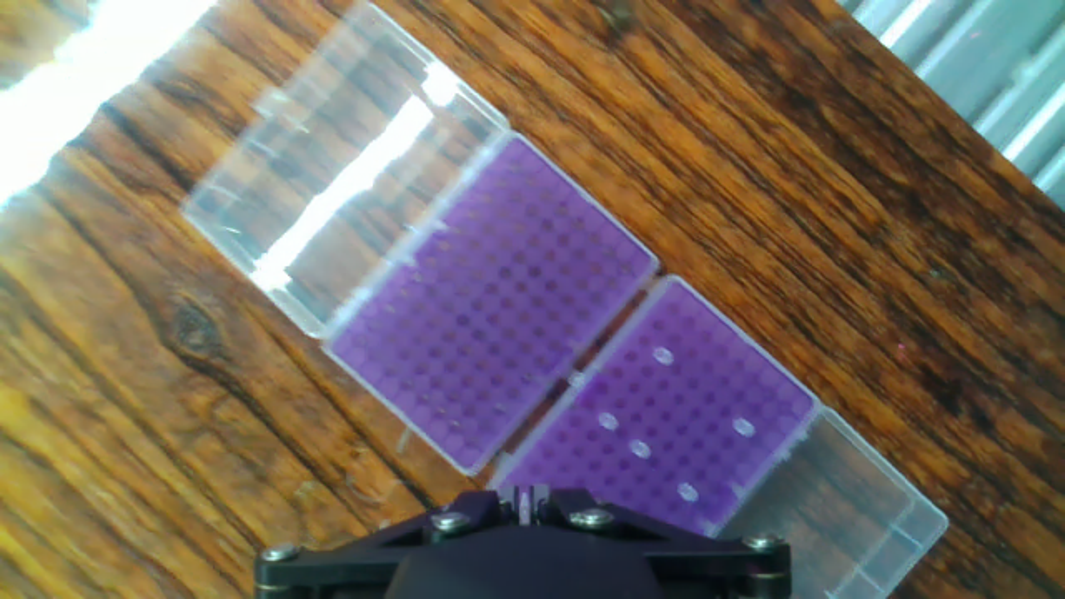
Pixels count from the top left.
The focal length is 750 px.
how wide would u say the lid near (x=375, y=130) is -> Somewhere near 13.4 cm.
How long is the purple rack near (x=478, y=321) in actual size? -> I'd put the purple rack near (x=478, y=321) at 13.3 cm.
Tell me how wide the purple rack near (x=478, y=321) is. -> It measures about 8.9 cm.
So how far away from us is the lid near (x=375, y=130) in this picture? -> It's about 35.5 cm away.
